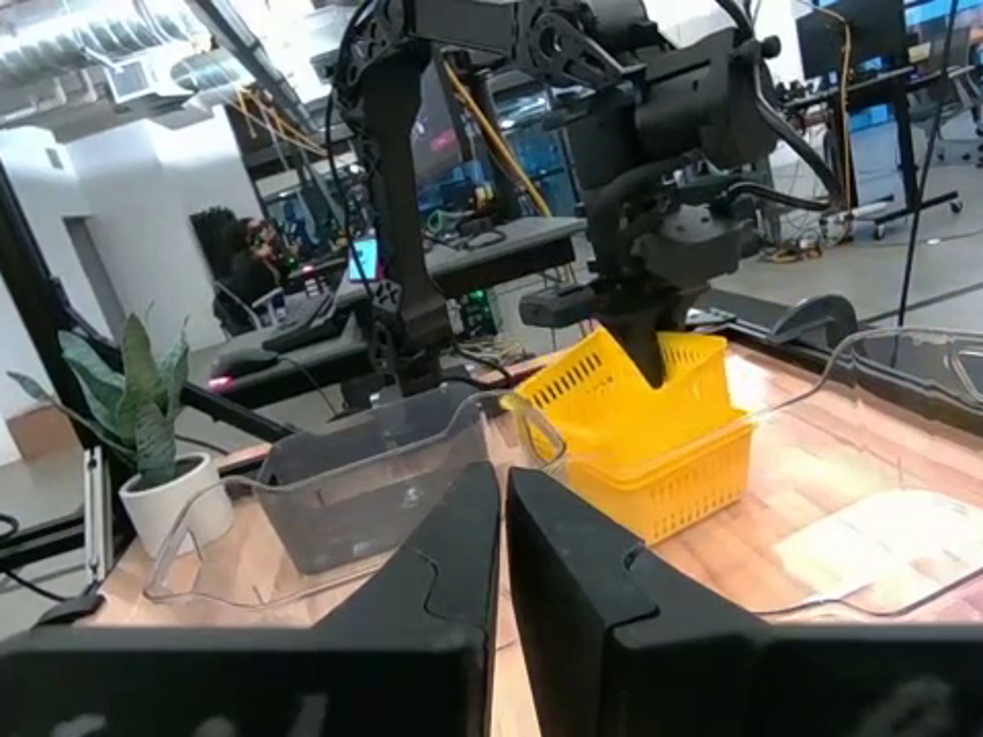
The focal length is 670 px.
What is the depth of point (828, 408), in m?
0.553
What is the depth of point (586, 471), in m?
0.456
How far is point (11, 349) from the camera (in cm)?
419.1
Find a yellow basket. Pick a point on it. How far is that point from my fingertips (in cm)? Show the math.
Where the fingertips would meet: at (509, 484), depth ≈ 10.9 cm
Yellow basket: at (678, 494), depth ≈ 43.7 cm
Forward = object depth − fingertip depth = 43.7 − 10.9 = 32.8 cm
Right of the fingertips ≈ 14.4 cm
Down from the fingertips ≈ 6.3 cm
Distance = √(forward² + right² + down²) = √(32.8² + 14.4² + 6.3²) = 36.4 cm
